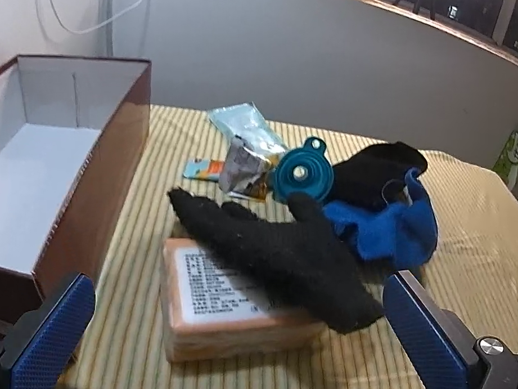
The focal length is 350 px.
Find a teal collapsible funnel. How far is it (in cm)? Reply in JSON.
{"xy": [301, 175], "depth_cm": 37.4}
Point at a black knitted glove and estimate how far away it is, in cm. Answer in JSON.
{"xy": [274, 259], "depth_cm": 20.9}
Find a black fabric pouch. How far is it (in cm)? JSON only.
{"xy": [377, 164], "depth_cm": 39.5}
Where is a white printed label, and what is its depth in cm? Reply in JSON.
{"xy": [230, 314], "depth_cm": 20.4}
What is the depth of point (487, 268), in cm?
33.5
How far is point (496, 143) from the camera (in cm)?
82.1
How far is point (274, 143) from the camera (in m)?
0.435
